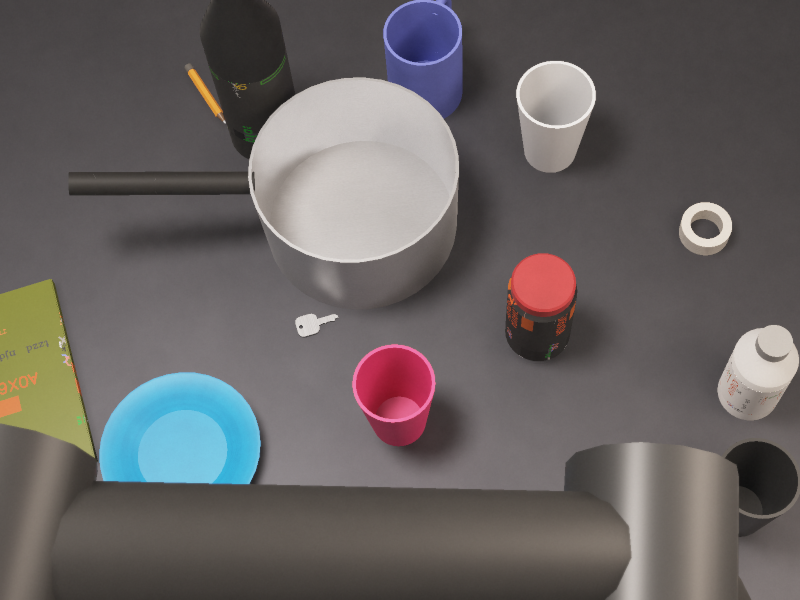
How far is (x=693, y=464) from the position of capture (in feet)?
2.385

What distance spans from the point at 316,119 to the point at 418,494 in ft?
2.481

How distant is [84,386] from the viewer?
4.442ft

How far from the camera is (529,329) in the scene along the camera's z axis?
127.0 centimetres

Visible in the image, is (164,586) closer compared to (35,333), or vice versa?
(164,586)

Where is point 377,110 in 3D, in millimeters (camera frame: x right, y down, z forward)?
(-23, -191, 1392)

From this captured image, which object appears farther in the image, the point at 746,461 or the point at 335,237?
the point at 335,237

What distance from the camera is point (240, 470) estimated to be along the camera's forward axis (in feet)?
4.260

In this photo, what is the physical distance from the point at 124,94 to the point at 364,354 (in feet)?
1.320

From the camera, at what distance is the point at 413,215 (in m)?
1.409

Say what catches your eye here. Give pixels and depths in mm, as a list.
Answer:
- cup (395, 392): 1323 mm

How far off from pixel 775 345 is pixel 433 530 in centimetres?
61.3

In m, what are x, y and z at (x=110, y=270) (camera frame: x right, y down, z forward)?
(-0.294, -0.030, 1.404)

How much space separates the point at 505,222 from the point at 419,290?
0.115 m

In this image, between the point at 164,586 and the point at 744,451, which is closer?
the point at 164,586

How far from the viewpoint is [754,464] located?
1.234m

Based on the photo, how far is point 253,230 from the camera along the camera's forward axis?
4.643ft

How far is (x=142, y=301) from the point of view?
1.388m
